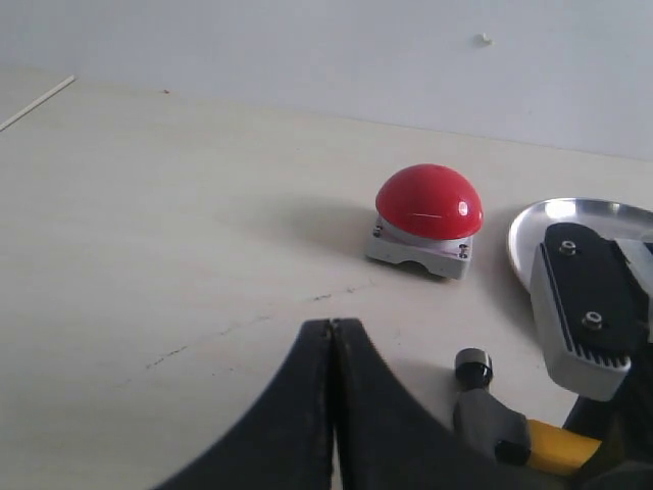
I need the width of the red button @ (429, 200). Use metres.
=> 0.087 metres.
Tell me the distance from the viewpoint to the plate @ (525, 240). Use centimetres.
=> 48.0 centimetres.
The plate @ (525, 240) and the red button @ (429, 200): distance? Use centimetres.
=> 13.2 centimetres.
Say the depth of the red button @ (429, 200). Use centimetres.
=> 41.0 centimetres.
